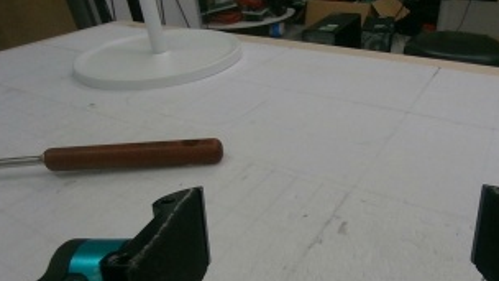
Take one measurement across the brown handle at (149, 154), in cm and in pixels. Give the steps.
Actual size ≈ 12.5 cm
Endpoints: (43, 160), (222, 150)
Size in pixels = √((222 - 43)² + (160 - 150)²) = 179 px
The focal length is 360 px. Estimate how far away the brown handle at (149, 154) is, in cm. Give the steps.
Distance from the camera = focal length × actual size / size in pixels = 360 × 12.5 / 179 = 25.1 cm
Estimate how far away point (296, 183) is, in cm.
24.6
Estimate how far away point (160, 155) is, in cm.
25.6
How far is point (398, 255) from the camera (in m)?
0.19
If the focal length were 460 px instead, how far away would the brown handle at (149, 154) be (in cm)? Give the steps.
Distance from the camera = focal length × actual size / size in pixels = 460 × 12.5 / 179 = 32.1 cm
